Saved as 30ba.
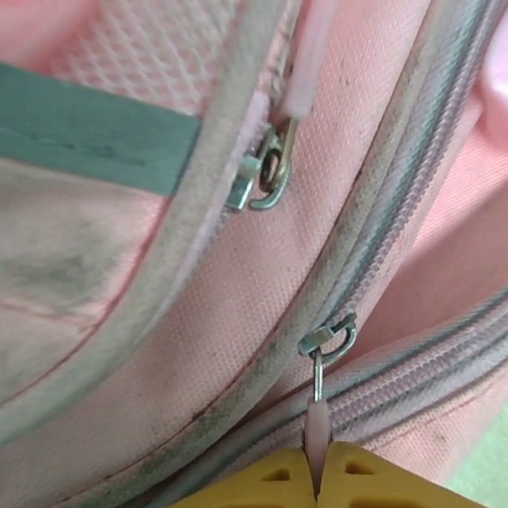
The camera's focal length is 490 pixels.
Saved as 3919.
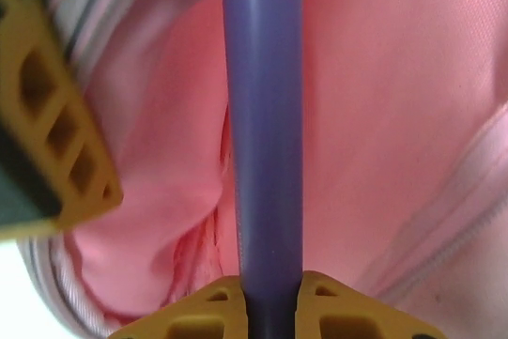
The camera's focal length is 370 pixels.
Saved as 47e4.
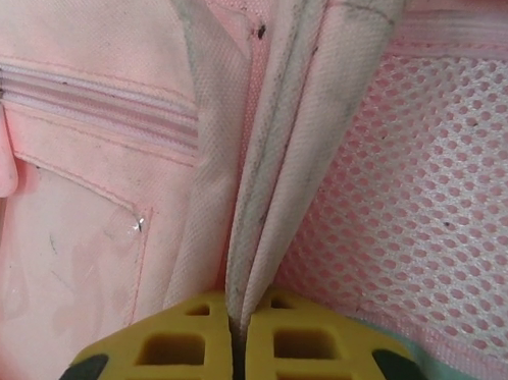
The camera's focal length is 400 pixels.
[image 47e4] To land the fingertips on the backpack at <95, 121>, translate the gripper 4.4 cm to the left, 3.0 cm up and 4.4 cm forward.
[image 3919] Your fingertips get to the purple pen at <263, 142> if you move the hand 0.3 cm to the left, 4.3 cm up and 0.2 cm back.
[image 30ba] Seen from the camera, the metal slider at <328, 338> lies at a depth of 9.3 cm.
